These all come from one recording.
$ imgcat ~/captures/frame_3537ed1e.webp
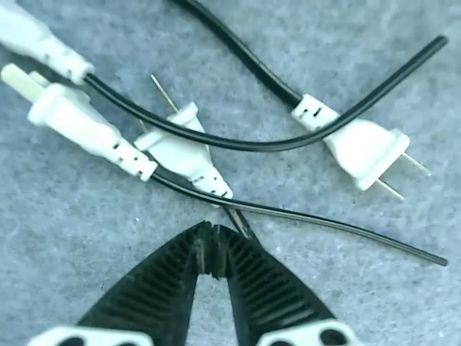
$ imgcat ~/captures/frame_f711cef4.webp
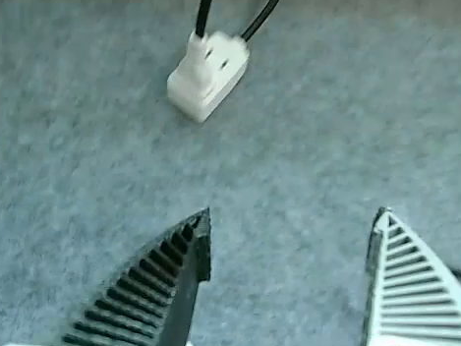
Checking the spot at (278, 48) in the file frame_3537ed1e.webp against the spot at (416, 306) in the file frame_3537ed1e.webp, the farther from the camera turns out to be the spot at (416, 306) in the file frame_3537ed1e.webp.
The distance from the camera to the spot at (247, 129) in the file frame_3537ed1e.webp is 4.9 in.
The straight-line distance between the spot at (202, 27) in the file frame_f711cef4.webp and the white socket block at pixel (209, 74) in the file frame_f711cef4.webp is 1.1 in.
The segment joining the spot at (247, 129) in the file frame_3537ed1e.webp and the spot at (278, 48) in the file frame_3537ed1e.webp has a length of 1.2 in.
